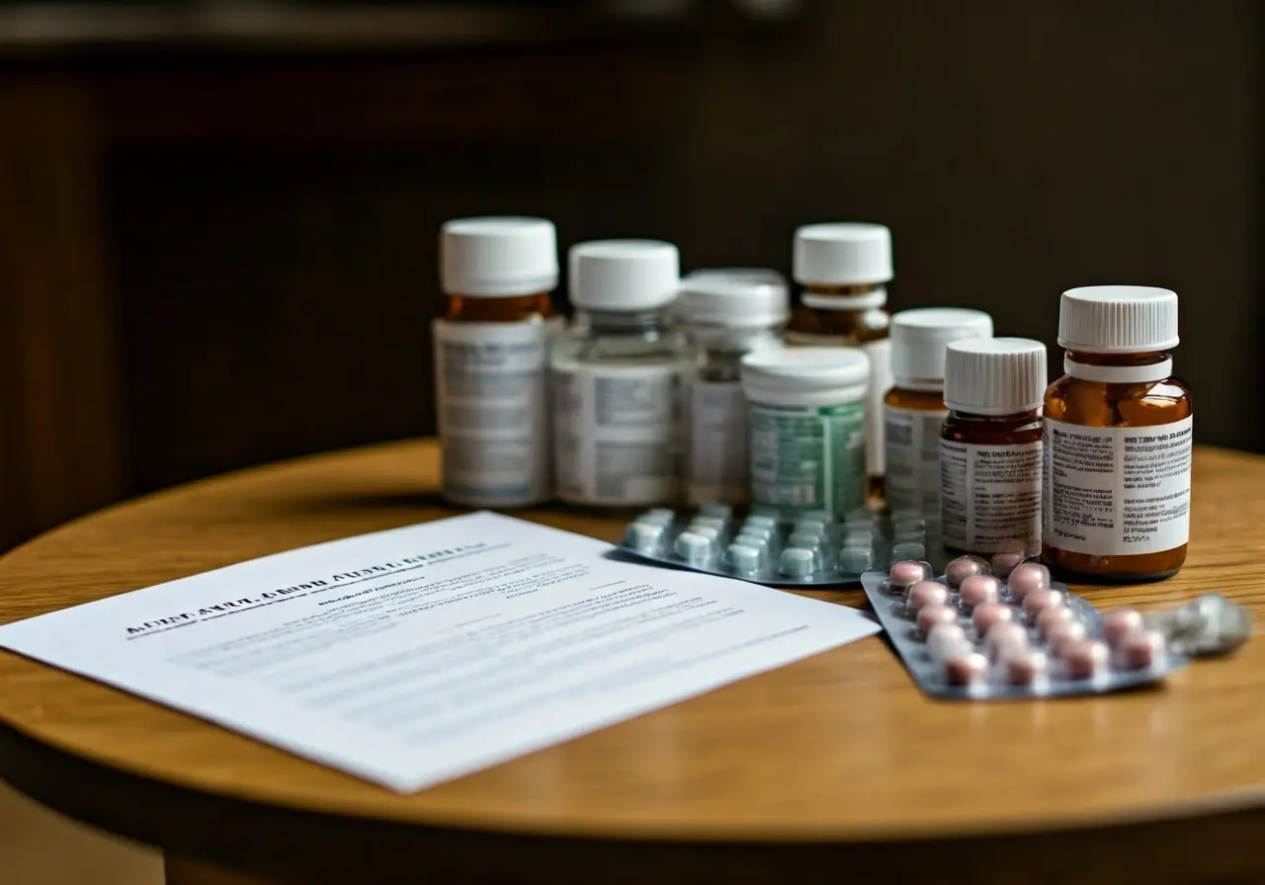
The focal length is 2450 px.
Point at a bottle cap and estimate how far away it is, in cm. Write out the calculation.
Pixel: (806, 368)
Opposite edges: (741, 369), (868, 366)
Apparent span = sqrt((868 - 741)**2 + (369 - 366)**2) = 127 px
Actual span ~ 4.4 cm
Distance = focal length * actual span / apparent span = 2450 * 4.4 / 127 = 84.9 cm
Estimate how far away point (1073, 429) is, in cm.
75.9
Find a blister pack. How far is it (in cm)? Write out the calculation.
Pixel: (1011, 632)
Opposite edges: (872, 604), (1180, 665)
Apparent span = sqrt((1180 - 872)**2 + (665 - 604)**2) = 314 px
Actual span ~ 9.1 cm
Distance = focal length * actual span / apparent span = 2450 * 9.1 / 314 = 71.0 cm
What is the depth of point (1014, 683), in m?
0.685
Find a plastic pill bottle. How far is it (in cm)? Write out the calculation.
Pixel: (1119, 438)
Opposite edges: (1116, 579), (1119, 285)
Apparent span = sqrt((1119 - 1116)**2 + (579 - 285)**2) = 294 px
Actual span ~ 9.1 cm
Distance = focal length * actual span / apparent span = 2450 * 9.1 / 294 = 75.8 cm
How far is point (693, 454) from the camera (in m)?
0.889
